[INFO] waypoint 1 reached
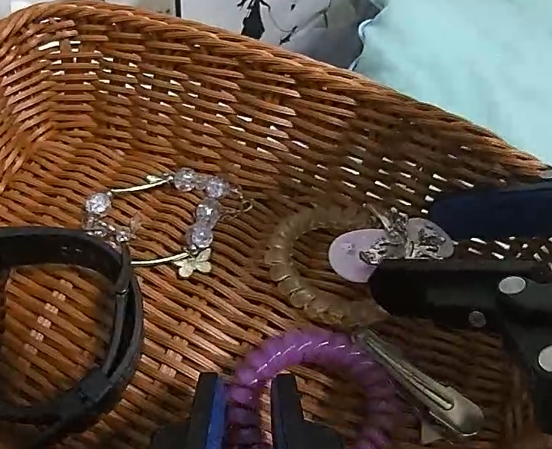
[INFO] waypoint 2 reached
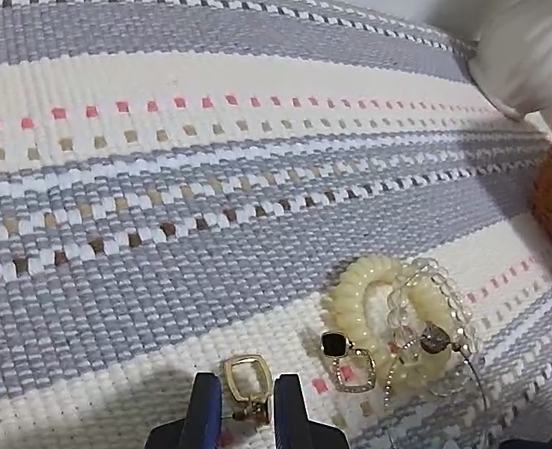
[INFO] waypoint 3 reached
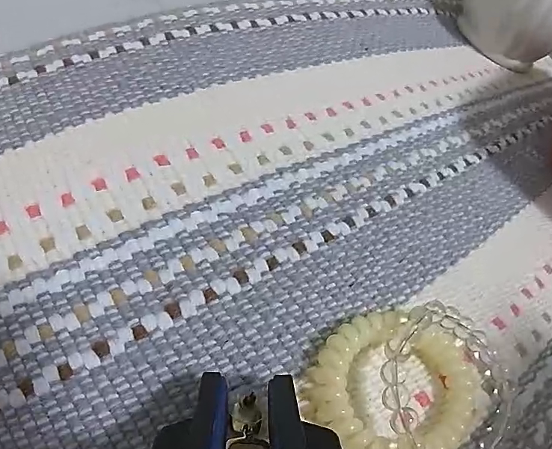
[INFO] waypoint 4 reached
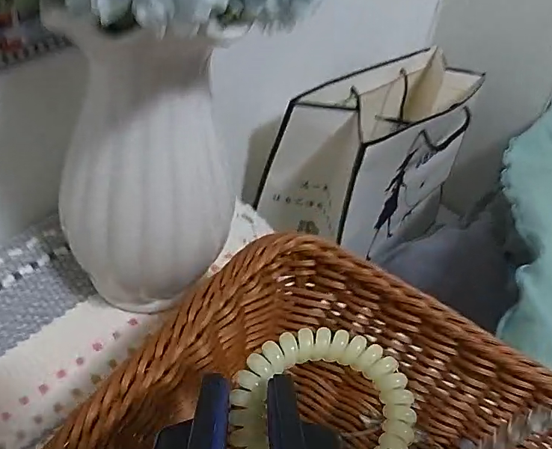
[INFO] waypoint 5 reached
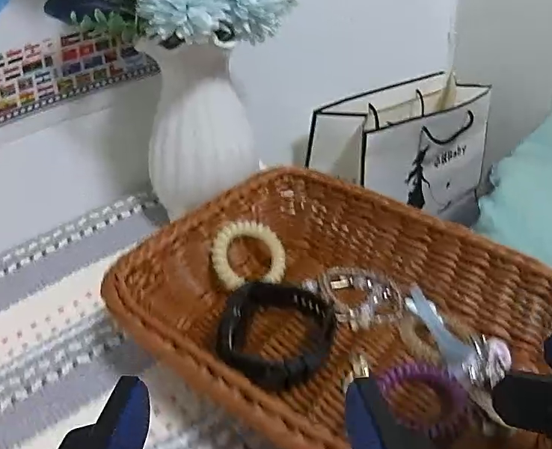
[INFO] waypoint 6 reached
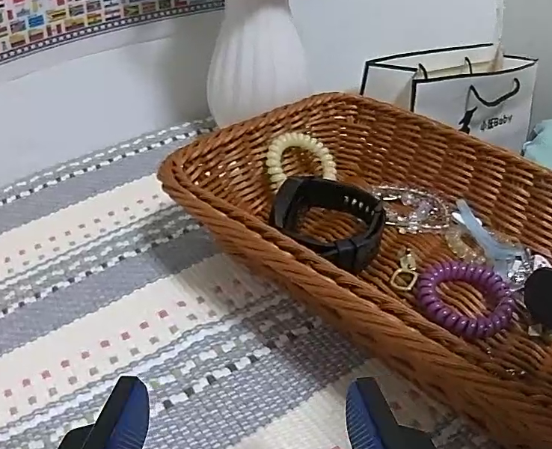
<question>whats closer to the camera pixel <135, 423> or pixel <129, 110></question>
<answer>Pixel <135, 423></answer>
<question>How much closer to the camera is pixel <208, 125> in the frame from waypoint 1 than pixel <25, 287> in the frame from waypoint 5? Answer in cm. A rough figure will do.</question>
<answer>15 centimetres</answer>
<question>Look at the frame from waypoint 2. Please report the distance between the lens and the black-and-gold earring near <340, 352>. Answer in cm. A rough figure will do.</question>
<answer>14 centimetres</answer>
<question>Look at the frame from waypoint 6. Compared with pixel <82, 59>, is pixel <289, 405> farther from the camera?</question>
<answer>No</answer>
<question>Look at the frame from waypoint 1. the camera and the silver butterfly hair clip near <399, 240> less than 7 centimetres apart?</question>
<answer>No</answer>
